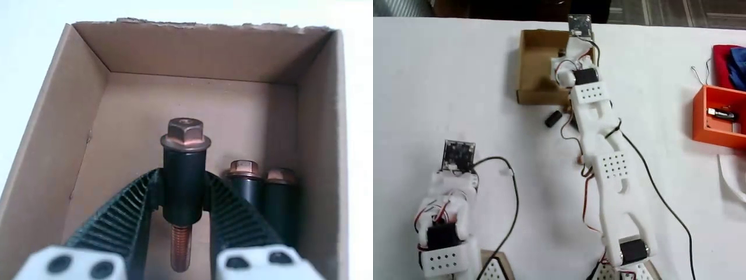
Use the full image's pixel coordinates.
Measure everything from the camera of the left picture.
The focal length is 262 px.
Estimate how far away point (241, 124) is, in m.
0.18
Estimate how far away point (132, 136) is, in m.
0.19
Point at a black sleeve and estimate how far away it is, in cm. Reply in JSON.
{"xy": [182, 180], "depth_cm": 11.9}
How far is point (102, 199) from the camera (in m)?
0.18
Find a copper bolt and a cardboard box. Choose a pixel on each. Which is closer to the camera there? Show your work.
Copper bolt: at (184, 134), depth ~ 11.2 cm
Cardboard box: at (192, 50), depth ~ 16.7 cm
Comparison: 11.2 < 16.7
Closer to the camera: copper bolt
